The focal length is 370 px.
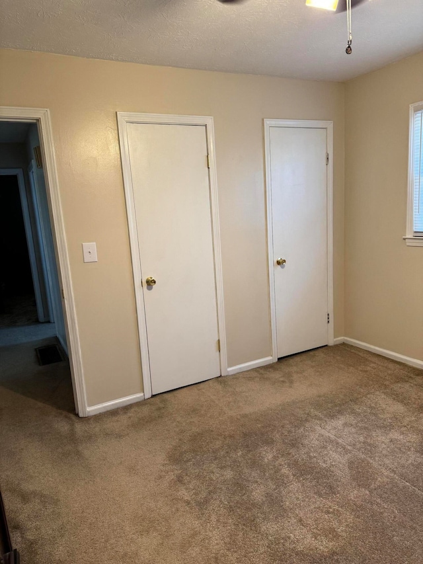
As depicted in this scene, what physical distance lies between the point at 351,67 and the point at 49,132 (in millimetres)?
2358

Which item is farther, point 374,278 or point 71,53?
point 374,278

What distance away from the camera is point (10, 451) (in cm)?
232

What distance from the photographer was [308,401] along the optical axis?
8.88 ft

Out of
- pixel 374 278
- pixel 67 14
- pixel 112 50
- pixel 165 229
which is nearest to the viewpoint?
pixel 67 14

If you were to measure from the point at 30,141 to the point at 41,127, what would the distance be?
250 centimetres

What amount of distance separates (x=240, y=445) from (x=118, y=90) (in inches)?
96.2

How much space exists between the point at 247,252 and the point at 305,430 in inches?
57.9

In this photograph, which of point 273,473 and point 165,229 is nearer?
point 273,473

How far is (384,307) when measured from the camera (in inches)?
131

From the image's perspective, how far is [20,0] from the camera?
1.71 m

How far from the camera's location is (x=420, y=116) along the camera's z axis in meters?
2.84

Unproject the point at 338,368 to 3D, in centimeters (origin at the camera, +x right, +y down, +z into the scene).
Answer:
(109, 75, 322)

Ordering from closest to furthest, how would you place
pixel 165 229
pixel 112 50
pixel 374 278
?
pixel 112 50 → pixel 165 229 → pixel 374 278

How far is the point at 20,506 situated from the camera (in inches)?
72.9

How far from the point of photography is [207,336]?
310 cm

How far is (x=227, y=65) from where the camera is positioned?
2.73m

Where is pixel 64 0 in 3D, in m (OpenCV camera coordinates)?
(-0.69, -1.32, 1.75)

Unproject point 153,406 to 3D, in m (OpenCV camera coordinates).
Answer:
(-0.43, 0.93, 2.78)

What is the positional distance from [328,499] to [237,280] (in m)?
1.77

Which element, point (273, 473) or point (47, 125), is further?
point (47, 125)

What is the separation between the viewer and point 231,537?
5.26 feet

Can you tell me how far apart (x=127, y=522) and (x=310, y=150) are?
308 cm
